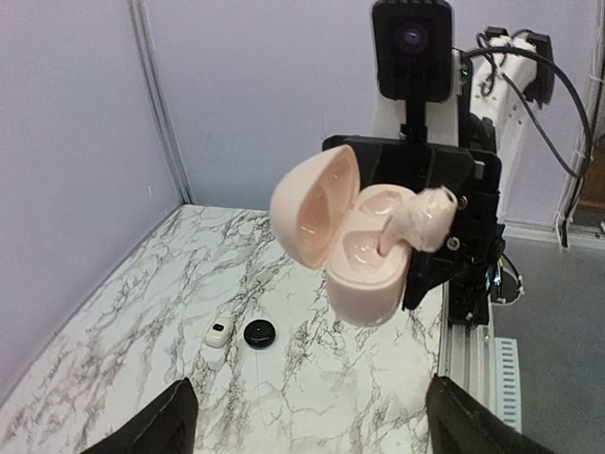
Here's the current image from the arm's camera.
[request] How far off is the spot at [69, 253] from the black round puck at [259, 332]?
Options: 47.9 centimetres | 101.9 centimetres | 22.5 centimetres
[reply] 47.9 centimetres
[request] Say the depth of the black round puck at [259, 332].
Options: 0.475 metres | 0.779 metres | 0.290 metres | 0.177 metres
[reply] 0.475 metres
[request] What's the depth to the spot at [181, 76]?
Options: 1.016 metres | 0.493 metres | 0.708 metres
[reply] 0.708 metres
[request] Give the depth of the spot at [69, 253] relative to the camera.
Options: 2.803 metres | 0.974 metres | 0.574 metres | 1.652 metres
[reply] 0.574 metres
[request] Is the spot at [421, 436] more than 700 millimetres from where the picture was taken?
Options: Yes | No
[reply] No
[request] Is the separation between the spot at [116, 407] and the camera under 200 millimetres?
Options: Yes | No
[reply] No
